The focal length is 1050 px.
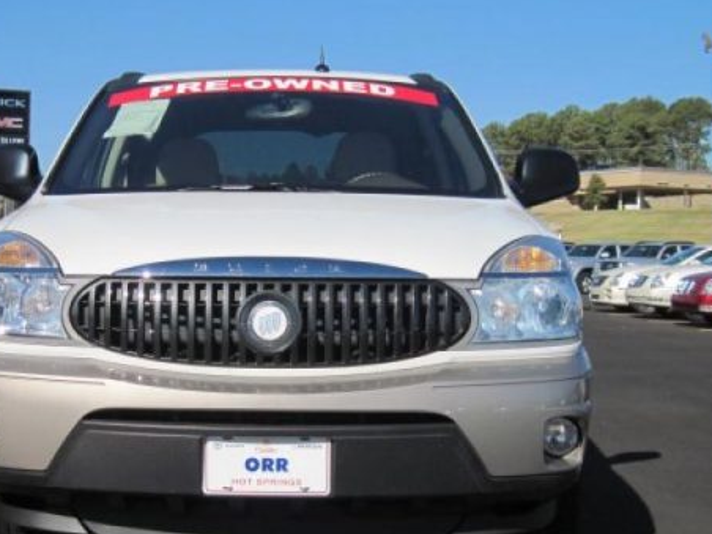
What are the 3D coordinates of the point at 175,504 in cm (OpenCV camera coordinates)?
(-52, 68, 296)

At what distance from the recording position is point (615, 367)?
36.1 feet

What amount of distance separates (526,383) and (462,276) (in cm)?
37

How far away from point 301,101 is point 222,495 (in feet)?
7.14

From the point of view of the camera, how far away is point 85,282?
10.2 ft

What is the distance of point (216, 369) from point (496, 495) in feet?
2.90

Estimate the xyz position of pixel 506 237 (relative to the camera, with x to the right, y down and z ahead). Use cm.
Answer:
(47, -9, 340)

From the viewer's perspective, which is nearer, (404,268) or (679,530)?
(404,268)

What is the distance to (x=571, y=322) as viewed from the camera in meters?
3.34

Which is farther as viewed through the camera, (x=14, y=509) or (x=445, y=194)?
(x=445, y=194)

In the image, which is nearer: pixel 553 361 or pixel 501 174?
pixel 553 361

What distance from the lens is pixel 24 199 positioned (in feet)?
13.7

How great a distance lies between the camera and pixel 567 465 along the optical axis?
3.19 meters

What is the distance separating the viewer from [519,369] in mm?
3135

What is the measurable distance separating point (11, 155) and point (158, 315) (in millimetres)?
1529

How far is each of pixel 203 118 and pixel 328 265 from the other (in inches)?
64.7

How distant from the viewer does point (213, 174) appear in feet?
13.8

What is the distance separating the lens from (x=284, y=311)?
3.04 m

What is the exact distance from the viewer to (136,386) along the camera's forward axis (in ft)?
9.63

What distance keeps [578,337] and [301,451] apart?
988mm

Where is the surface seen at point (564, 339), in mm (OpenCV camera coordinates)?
(635, 223, 3292)
